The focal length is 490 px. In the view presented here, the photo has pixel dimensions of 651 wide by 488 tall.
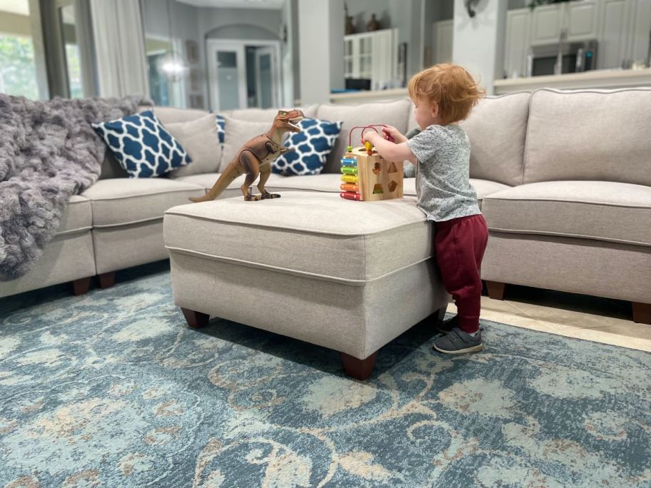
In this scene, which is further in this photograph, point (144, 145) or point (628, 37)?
point (628, 37)

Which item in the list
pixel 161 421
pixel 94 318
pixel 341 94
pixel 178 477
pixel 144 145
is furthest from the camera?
pixel 341 94

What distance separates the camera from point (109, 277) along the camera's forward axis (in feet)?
7.49

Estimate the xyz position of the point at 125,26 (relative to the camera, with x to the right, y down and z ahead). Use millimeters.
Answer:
(-2455, -2683, 6035)

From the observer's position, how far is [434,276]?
5.15 feet

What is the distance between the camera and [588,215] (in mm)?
1729

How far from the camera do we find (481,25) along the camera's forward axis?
15.0 feet

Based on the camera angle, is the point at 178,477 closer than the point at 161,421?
Yes

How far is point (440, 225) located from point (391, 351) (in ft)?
1.38

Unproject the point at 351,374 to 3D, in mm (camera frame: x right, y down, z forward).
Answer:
(72, 362, 1361)

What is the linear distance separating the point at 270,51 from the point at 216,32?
3.51 feet

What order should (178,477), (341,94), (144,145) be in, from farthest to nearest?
(341,94), (144,145), (178,477)

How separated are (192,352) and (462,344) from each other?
2.78ft

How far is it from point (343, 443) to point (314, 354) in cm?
47

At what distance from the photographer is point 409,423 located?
3.74ft

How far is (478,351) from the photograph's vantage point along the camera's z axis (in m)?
1.53

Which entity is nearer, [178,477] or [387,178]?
[178,477]

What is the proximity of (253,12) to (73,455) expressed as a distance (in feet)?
32.2

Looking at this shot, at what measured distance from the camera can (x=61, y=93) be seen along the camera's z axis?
648cm

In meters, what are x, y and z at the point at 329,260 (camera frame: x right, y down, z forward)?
(0.01, 0.04, 1.30)

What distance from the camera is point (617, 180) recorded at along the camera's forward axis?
6.74 ft

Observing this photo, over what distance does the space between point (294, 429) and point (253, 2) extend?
940 centimetres

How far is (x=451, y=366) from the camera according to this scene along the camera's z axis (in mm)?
1433
